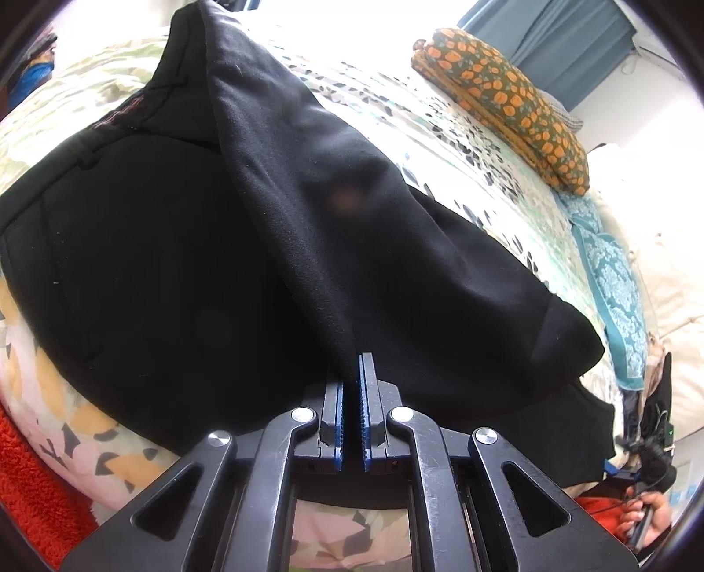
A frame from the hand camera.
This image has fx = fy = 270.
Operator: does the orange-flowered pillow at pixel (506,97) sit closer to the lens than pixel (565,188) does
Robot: Yes.
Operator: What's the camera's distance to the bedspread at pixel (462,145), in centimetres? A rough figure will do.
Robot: 50 cm.
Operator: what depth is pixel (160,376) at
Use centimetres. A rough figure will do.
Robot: 10 cm.
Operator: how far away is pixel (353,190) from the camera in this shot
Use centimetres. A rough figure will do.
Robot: 16 cm.
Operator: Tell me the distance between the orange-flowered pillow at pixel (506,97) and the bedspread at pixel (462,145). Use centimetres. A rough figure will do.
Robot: 52 cm.
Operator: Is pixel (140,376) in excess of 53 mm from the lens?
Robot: Yes.
